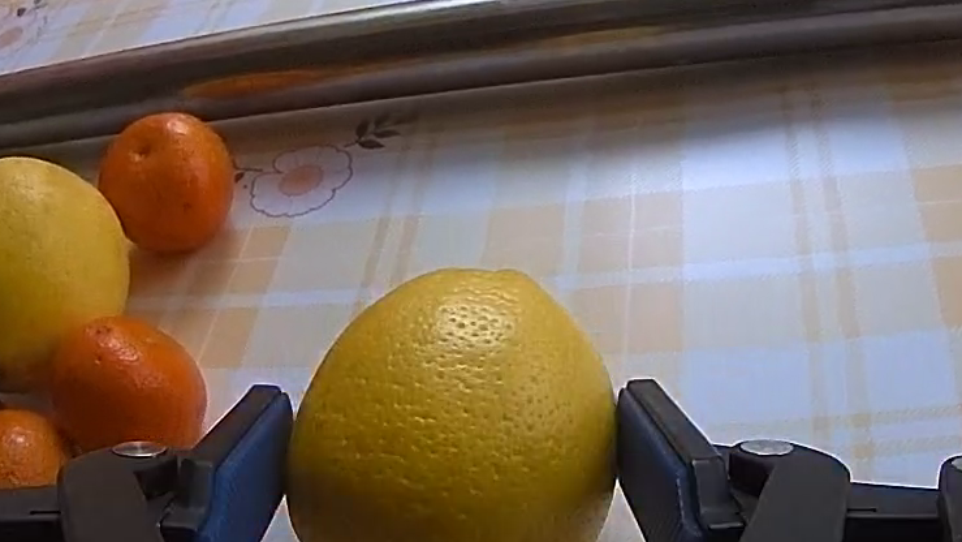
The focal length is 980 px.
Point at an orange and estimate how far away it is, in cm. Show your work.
Location: (169, 173)
Endpoints: (134, 121), (207, 241)
Apparent size = sqrt((207 - 134)**2 + (241 - 121)**2) = 140 px
Actual size ~ 3.9 cm
Distance = focal length * actual size / apparent size = 980 * 3.9 / 140 = 27.3 cm
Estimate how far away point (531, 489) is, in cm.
11.8
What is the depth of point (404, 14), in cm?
27.3
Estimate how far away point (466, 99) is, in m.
0.284
